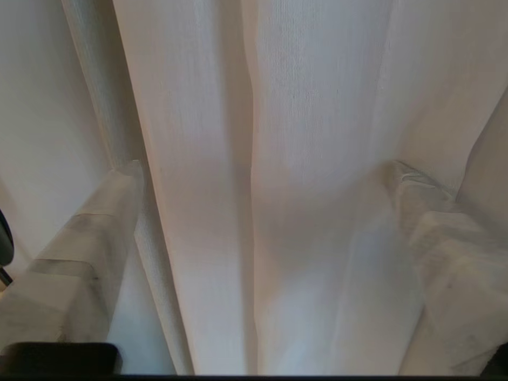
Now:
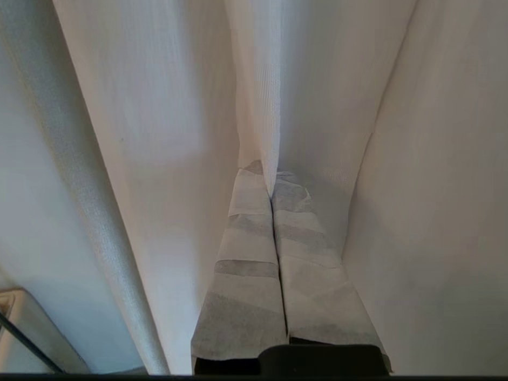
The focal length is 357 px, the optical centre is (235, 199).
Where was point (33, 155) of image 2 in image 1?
[77, 165]
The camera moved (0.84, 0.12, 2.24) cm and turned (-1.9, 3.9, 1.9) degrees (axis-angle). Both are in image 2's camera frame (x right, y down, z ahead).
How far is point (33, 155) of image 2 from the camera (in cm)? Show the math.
Same point in image 1: (77, 165)
Lens distortion: small
With the camera's turn undone = (77, 165) rotated by (1.9, -3.9, -1.9) degrees = (45, 158)
Parallax in x = 45 − 33 = 12 px
Pixels from centre = 45 − 235 = -190 px
Depth = (focal length × move right − pixels from centre × move ahead) / parallax = (357 × 0.84 − (-190) × 2.24) / 12 = (299.88 − (-425.6)) / 12 = 725.48 / 12 = 60.5 cm
